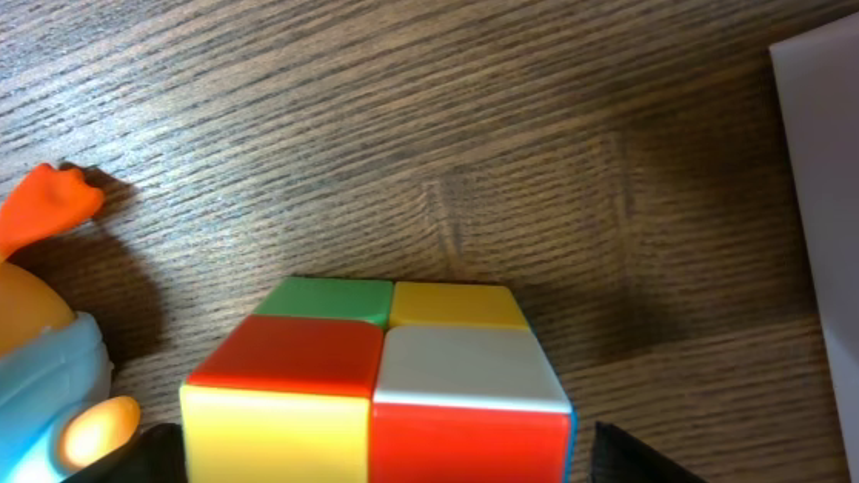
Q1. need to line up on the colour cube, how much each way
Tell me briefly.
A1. The move is 0.0 centimetres to the left and 2.9 centimetres up.

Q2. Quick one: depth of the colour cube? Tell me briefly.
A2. Depth: 6.2 centimetres.

